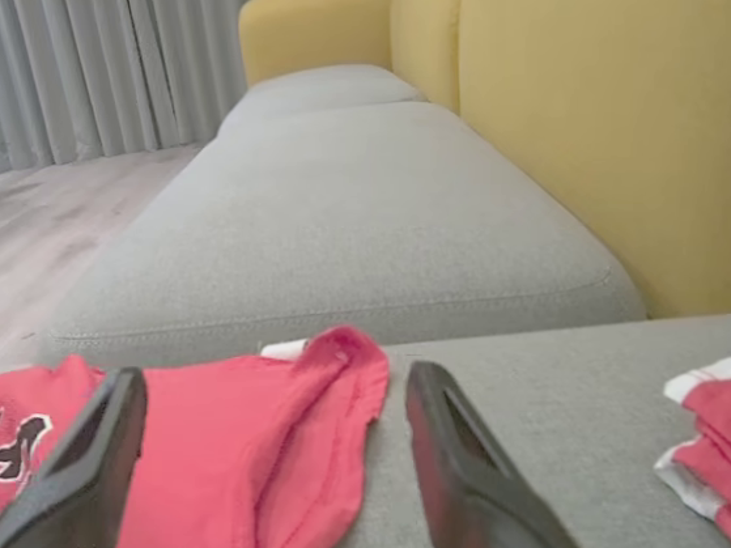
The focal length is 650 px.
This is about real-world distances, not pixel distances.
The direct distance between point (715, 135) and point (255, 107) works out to 146.2 cm.
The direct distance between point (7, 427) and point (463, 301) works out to 36.7 cm.
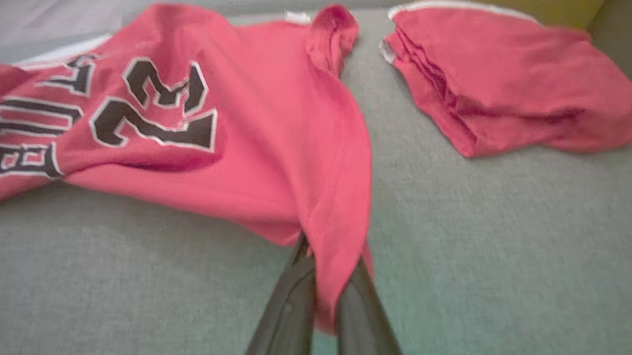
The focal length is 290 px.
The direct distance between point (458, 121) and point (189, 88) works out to 20.4 cm.
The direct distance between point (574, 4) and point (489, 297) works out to 64.2 cm.
